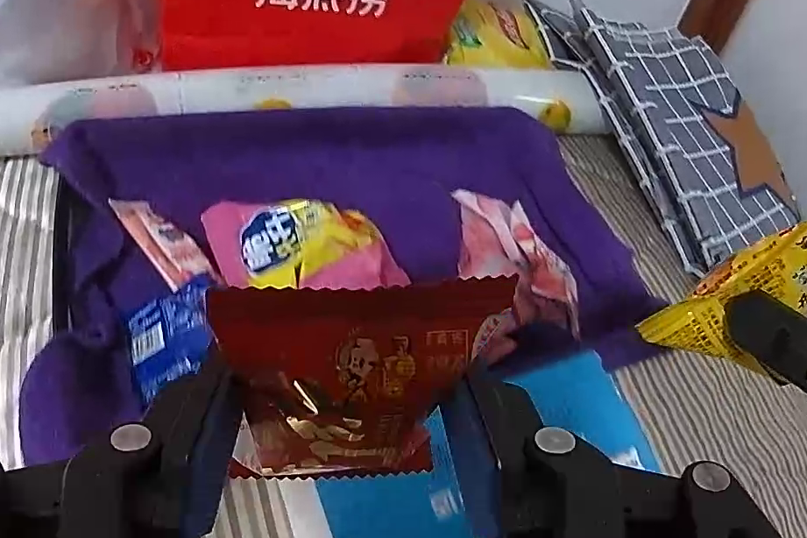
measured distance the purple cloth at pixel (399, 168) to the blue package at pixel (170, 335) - 20.7 cm
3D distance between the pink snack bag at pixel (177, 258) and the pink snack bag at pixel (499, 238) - 17.1 cm
